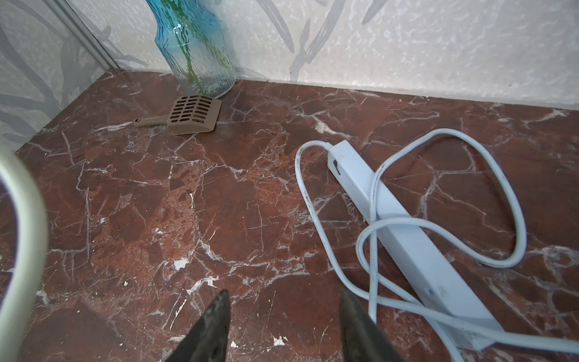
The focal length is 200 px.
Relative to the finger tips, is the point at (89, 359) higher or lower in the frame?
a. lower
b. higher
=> a
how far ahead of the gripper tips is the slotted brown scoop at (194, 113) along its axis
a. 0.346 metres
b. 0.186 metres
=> a
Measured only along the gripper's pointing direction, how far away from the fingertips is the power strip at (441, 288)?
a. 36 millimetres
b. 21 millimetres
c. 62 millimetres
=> c
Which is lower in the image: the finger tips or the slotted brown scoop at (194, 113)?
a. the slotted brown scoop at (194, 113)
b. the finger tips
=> b
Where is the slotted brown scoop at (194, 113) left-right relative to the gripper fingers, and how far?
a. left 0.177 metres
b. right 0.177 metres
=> a
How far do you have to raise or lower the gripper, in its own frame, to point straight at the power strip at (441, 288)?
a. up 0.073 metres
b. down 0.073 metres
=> b
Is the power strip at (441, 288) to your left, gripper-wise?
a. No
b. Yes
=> a
